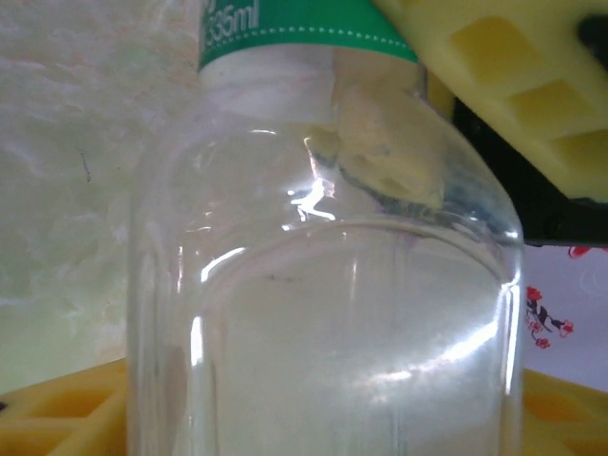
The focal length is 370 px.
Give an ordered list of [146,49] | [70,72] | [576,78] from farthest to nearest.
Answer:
[146,49] > [70,72] > [576,78]

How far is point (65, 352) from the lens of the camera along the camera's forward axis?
8.26 inches

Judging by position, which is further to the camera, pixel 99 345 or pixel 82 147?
pixel 82 147

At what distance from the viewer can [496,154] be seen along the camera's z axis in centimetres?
10.9

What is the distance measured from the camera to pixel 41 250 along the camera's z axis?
22.4cm

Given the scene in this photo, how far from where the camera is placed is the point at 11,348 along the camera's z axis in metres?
0.194

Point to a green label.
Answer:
[295, 28]

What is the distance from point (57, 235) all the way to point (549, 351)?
0.692 meters

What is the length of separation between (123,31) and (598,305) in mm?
697

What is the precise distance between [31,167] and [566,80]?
0.940ft

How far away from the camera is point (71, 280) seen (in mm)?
229

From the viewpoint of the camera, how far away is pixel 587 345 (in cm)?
56.7

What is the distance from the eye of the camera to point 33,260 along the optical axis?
0.717 feet

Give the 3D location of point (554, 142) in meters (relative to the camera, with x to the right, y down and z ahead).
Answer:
(0.039, -0.013, 0.058)

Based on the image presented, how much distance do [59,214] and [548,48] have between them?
0.272 m

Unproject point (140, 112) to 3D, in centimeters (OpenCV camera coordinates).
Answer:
(-14.3, -10.1, 32.4)

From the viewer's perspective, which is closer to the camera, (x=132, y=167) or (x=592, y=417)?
(x=592, y=417)

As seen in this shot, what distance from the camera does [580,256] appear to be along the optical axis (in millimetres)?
527
